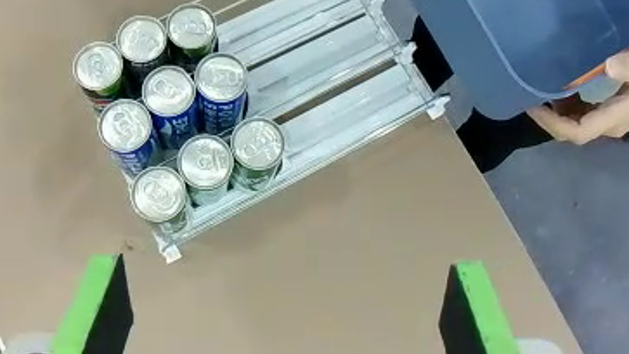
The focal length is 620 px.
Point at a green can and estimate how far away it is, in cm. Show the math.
Position in the image: (255, 139)
Edges: (233, 154), (283, 154)
Apparent size = 283 - 233 = 50 px
True size: about 4.7 cm
Distance = focal length * true size / apparent size = 620 * 4.7 / 50 = 58.3 cm
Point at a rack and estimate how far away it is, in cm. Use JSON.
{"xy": [333, 73], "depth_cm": 75.5}
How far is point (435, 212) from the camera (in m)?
0.714
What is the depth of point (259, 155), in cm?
57.8
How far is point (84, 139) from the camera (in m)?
0.712
